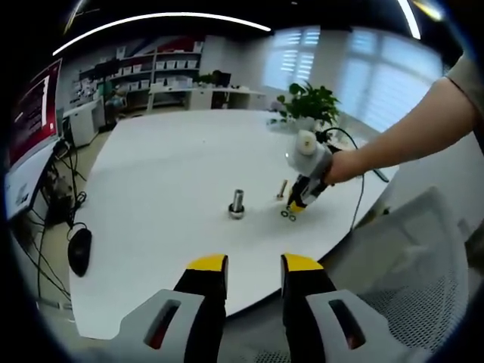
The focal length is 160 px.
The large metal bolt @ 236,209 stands 0.066 m high.
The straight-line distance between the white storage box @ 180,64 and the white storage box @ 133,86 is 1.784 m.
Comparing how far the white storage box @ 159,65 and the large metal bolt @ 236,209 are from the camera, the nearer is the large metal bolt.
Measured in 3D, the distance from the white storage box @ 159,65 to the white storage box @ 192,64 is 1.168 m.
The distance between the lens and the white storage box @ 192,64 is 4.112 m.
